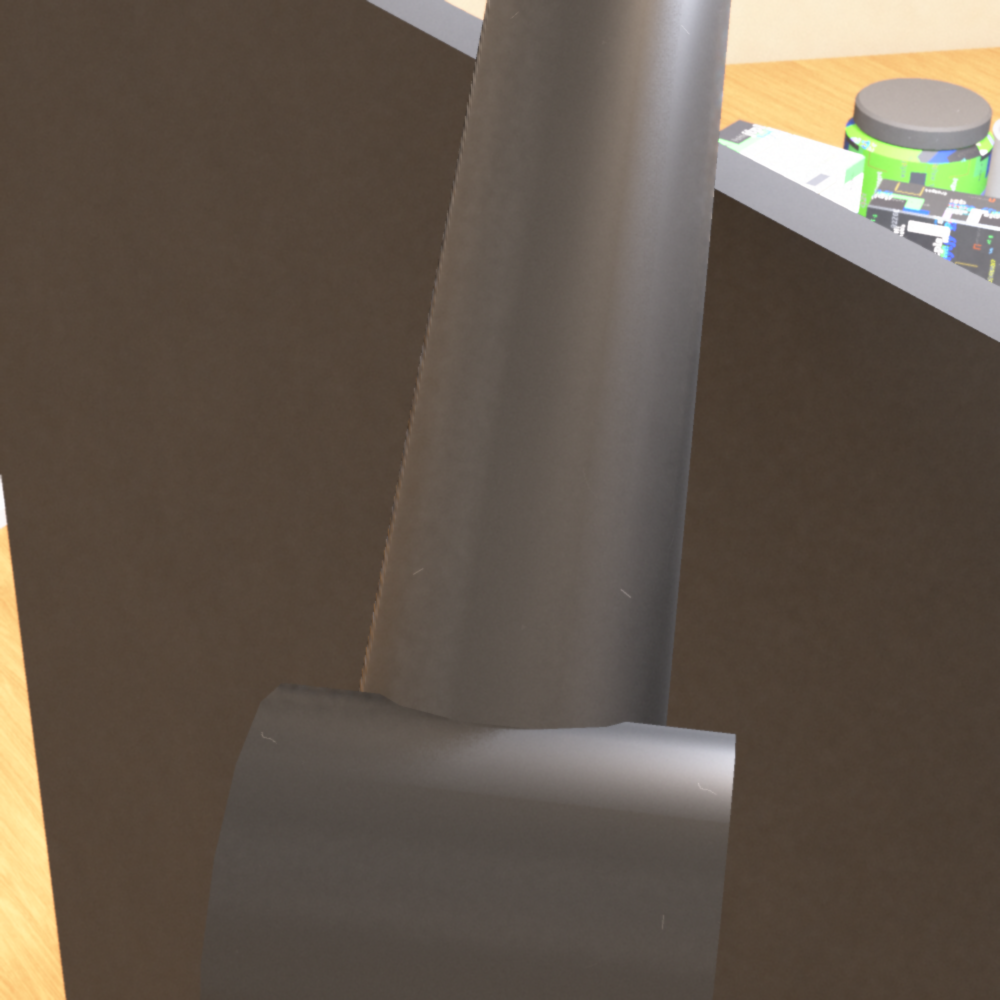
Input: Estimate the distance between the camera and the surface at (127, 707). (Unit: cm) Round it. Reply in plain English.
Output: 99 cm, roughly.
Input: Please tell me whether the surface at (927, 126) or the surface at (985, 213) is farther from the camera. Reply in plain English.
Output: Probably the surface at (927, 126).
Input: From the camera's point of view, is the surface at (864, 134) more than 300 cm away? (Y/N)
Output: N
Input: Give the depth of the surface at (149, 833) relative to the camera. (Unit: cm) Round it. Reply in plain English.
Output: Roughly 102 cm from the viewpoint.
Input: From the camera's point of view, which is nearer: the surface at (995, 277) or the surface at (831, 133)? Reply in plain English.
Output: The surface at (995, 277) is nearer the lens.
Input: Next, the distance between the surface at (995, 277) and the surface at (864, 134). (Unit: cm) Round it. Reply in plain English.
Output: It's about 22 cm.
